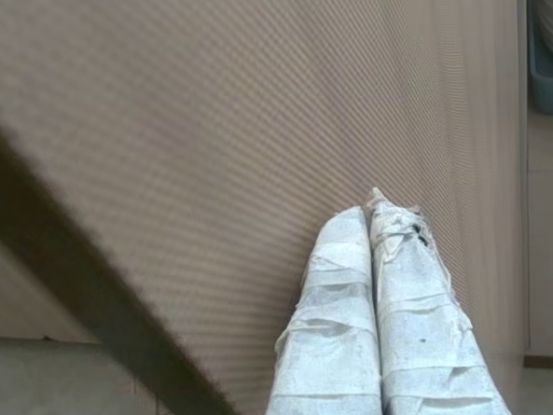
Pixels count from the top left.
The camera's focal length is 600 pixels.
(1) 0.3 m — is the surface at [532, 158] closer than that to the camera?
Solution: no
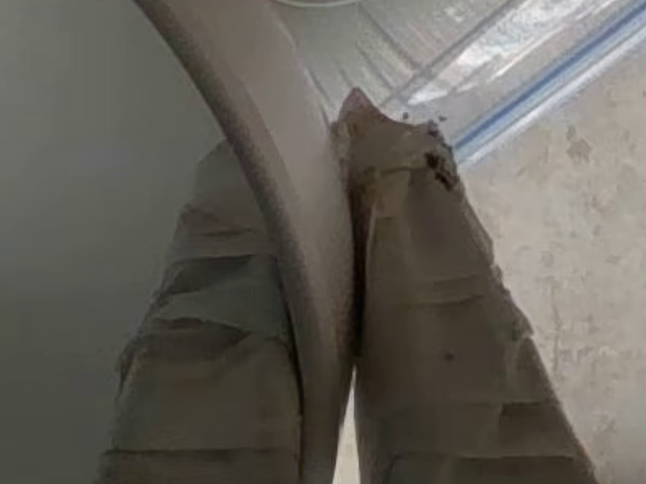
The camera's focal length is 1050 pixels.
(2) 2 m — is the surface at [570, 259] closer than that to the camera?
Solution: yes
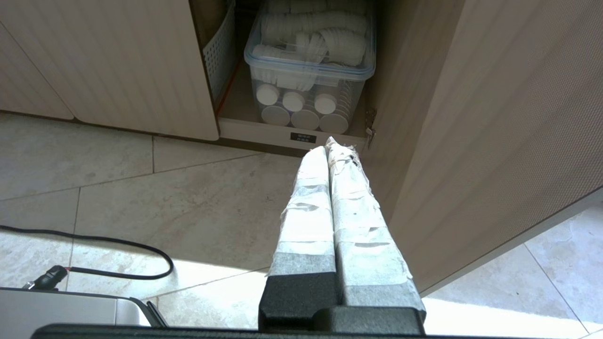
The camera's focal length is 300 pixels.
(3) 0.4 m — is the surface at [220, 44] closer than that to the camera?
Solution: no
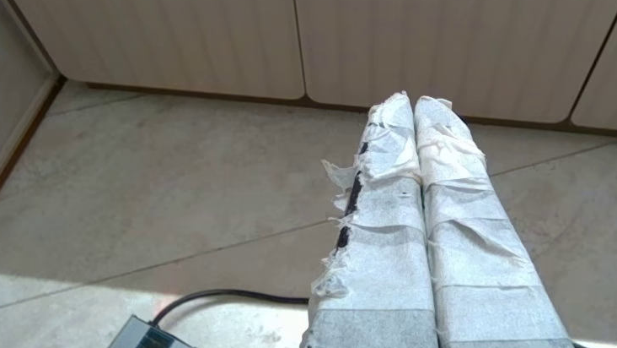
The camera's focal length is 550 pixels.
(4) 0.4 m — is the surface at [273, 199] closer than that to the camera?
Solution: no
